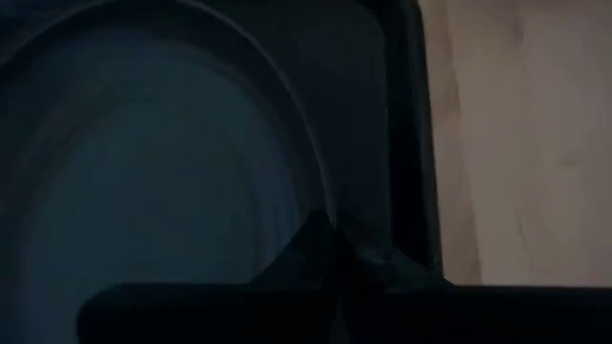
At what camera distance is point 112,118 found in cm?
14.8

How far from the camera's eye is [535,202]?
17.7 cm

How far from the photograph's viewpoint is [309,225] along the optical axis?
90 millimetres

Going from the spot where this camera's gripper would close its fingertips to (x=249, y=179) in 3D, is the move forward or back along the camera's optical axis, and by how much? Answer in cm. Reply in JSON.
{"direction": "forward", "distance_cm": 2.8}

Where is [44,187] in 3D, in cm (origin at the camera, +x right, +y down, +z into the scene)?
(-12.9, 0.6, 14.9)

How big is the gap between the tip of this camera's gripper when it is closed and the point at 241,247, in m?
0.049

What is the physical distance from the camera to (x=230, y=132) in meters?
0.141

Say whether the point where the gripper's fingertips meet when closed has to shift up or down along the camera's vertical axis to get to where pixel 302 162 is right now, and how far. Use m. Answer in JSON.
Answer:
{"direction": "up", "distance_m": 0.024}

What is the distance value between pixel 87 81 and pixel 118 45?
0.077 ft

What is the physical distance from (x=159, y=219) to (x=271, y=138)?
6.4 cm

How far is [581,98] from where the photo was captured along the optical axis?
7.28 inches

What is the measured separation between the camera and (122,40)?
0.146 metres

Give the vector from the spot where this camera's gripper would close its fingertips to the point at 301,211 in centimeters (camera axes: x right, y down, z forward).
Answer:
(-1.3, -0.4, 2.1)

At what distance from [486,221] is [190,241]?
16.1cm

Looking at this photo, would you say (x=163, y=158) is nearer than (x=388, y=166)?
Yes

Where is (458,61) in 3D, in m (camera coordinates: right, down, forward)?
(0.096, -0.072, 0.196)

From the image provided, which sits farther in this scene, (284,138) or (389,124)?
(389,124)

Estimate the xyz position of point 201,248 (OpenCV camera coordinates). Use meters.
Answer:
(-0.048, 0.033, 0.138)

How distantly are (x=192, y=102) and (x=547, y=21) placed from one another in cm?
22.2

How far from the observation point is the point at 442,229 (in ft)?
0.590

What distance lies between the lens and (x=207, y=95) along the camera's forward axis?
0.471 ft

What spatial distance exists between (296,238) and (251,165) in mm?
65

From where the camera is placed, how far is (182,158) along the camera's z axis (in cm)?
14.3

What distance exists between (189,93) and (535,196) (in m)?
0.197
